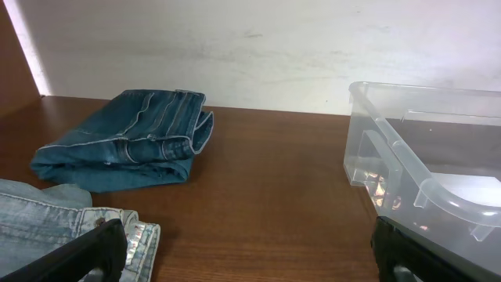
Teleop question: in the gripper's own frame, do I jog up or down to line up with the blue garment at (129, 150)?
Down

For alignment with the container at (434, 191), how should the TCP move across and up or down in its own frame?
Right: 13.0 centimetres, then down: 3.8 centimetres

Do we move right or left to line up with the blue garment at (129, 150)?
Left

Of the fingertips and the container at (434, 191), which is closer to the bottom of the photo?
The fingertips

